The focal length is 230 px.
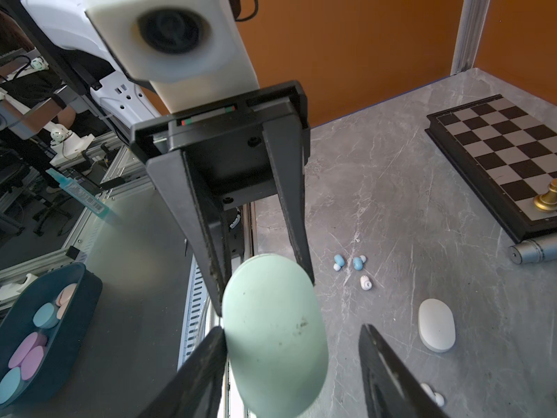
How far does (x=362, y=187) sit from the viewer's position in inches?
19.88

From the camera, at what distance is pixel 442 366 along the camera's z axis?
29.0 cm

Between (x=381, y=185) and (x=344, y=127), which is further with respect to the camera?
(x=344, y=127)

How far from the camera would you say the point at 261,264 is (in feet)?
0.34

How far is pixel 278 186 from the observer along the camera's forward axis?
117mm

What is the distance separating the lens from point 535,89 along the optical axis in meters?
0.52

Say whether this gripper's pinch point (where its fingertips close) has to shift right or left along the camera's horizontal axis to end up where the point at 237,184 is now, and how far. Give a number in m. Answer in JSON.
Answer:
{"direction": "left", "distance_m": 0.033}

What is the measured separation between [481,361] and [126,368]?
546 millimetres

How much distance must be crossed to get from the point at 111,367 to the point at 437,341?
53.4cm

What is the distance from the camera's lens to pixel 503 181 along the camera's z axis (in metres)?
0.37

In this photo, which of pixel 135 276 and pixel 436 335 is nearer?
pixel 436 335

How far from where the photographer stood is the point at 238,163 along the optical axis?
0.481 ft

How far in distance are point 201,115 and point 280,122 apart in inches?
1.76

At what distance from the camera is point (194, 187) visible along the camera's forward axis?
0.12 metres

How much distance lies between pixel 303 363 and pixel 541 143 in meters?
0.57

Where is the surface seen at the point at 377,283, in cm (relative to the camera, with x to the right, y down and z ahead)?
(16.2, 11.3, 37.6)

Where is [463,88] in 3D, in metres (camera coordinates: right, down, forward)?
(0.503, -0.306, 0.597)

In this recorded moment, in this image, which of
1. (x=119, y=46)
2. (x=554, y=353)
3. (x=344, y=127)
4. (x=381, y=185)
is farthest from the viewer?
(x=344, y=127)

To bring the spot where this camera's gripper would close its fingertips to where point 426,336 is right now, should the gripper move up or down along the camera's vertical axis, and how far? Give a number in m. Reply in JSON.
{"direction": "down", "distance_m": 0.105}

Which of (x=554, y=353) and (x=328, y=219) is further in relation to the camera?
(x=328, y=219)

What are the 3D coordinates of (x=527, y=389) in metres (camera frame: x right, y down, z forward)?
(0.283, 0.191, 0.253)

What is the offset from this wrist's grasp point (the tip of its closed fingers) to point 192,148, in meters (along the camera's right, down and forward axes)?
(-0.049, -0.077, 0.029)

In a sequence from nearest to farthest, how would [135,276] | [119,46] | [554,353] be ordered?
[119,46]
[554,353]
[135,276]

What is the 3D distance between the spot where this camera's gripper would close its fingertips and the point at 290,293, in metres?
0.02

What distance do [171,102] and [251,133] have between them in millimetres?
44

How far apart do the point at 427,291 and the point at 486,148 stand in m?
0.28

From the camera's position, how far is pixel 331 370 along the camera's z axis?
12.96 inches
